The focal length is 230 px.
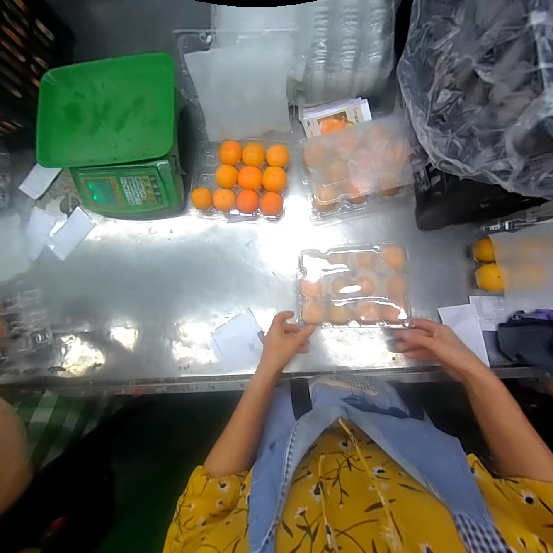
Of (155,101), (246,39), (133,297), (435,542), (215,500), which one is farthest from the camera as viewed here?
(133,297)

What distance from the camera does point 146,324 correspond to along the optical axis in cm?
55.2

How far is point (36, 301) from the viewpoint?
57.4 centimetres

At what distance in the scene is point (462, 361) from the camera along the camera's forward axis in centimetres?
36.1

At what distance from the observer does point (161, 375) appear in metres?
0.528

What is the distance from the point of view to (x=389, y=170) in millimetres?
444

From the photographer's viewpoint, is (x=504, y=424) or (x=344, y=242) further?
(x=344, y=242)

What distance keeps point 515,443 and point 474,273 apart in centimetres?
28.3

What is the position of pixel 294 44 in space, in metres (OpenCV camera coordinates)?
(0.034, -0.425, 0.429)

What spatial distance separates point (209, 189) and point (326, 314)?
36.9 cm

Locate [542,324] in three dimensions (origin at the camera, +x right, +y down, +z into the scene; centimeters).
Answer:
(48.1, 8.7, 42.4)

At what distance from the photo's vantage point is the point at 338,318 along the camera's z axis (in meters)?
0.457

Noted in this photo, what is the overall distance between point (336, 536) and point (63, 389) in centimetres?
65.1

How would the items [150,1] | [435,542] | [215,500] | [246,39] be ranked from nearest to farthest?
[435,542] < [215,500] < [246,39] < [150,1]

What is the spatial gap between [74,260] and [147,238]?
0.638ft

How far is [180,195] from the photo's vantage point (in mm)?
535

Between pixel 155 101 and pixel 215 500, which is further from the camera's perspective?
pixel 155 101

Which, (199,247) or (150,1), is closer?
(199,247)

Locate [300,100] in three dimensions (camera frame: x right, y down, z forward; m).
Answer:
(0.054, -0.397, 0.528)

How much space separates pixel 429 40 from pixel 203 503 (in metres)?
0.713

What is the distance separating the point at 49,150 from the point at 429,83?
2.304 feet

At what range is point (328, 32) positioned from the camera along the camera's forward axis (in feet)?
1.412

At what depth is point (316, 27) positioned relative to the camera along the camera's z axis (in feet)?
1.411
